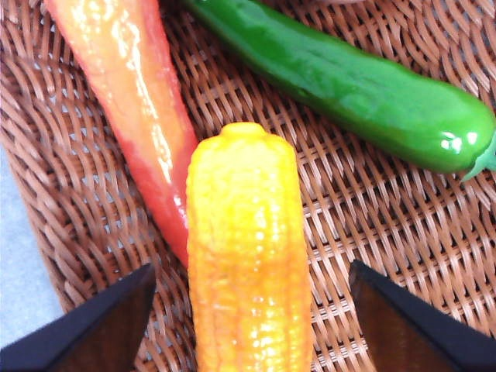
### Sighting down the gripper, is the red-orange carrot within 0.03 m of that line?
A. Yes
B. No
B. No

### Sighting down the gripper, is the green pepper within 0.04 m of that line?
A. Yes
B. No
B. No

### In the picture from the camera on the wrist, what's the up/down difference between the glossy orange-yellow corn and the gripper's direction line?
0.005 m up.

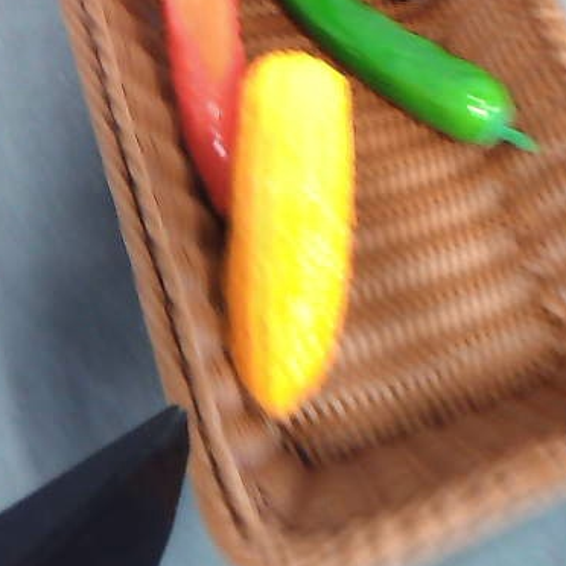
### Sighting down the gripper, is the orange-yellow corn at pixel (x=286, y=232) within 0.051 m of that line?
A. Yes
B. No
A. Yes

### Sighting down the gripper, is the red-orange carrot at pixel (x=195, y=26) within 0.043 m of that line?
A. Yes
B. No
B. No

### In the picture from the camera on the wrist, what's the up/down difference between the green pepper at pixel (x=378, y=41) and the gripper's direction line?
A. 0.052 m up
B. 0.052 m down
A. 0.052 m up

